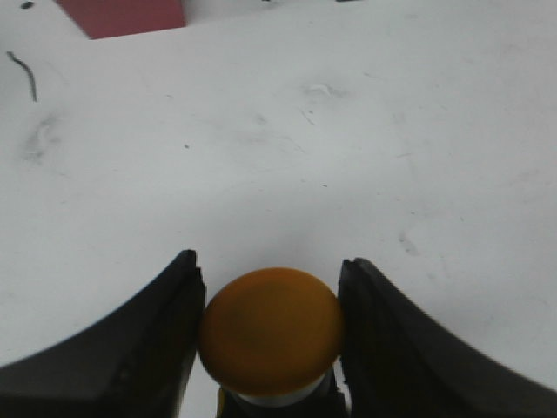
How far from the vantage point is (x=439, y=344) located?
0.254 ft

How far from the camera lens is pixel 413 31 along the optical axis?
27.3 centimetres

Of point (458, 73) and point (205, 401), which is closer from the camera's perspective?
point (205, 401)

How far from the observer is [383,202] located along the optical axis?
261 mm

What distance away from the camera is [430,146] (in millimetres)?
266

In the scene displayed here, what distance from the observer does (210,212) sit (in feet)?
0.840

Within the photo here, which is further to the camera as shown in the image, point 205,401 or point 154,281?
point 205,401

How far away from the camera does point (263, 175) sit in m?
0.260

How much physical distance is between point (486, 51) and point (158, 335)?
27.2 centimetres

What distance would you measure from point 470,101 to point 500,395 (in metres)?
0.240

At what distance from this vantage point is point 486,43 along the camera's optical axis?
274 mm

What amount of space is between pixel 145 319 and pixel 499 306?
0.779 feet

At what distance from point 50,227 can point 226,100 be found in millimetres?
128

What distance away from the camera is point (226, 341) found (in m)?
0.101

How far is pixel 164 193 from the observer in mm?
256

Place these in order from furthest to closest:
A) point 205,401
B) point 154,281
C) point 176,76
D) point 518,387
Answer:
point 176,76
point 205,401
point 154,281
point 518,387

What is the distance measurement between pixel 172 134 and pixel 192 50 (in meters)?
0.055

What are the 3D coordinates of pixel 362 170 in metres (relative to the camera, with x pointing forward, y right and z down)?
(0.262, 0.051, -0.012)

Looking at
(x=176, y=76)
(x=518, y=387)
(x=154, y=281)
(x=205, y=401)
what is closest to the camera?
(x=518, y=387)

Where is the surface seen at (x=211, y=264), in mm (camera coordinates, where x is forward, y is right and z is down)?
(252, -40, 44)

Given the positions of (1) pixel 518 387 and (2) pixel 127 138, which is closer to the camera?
(1) pixel 518 387

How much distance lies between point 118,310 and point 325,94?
0.209 m

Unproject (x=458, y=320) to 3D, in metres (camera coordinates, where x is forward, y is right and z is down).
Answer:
(0.254, 0.106, 0.077)
